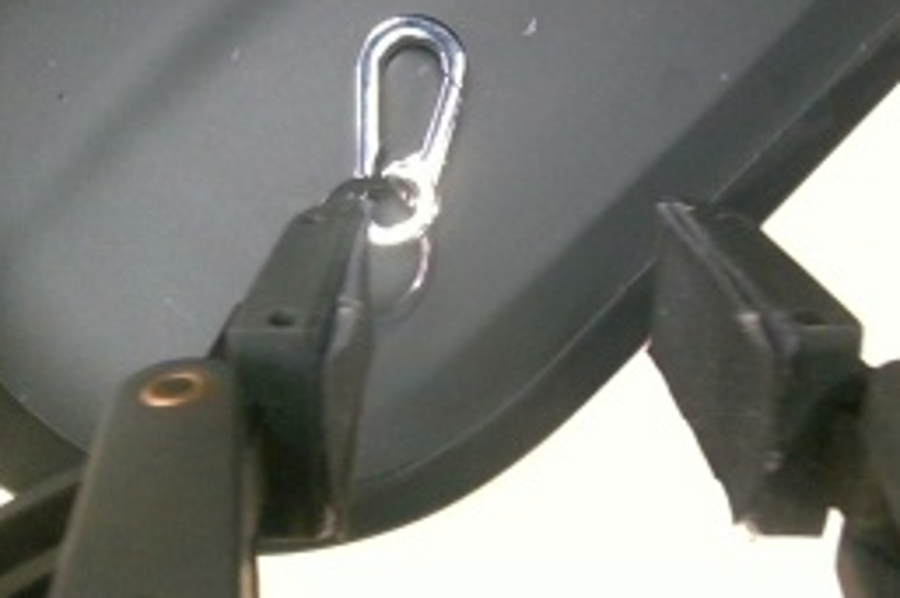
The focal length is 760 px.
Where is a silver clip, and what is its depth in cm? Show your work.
Position in the image: (407, 29)
Edges: (406, 240), (412, 16)
Span in pixels = sqrt((412 - 406)^2 + (240 - 16)^2) = 224 px
True span: about 4.9 cm
Depth = focal length * true span / span in pixels = 760 * 4.9 / 224 = 16.6 cm
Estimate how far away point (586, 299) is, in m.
0.17
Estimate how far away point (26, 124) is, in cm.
16.0
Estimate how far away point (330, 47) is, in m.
0.17
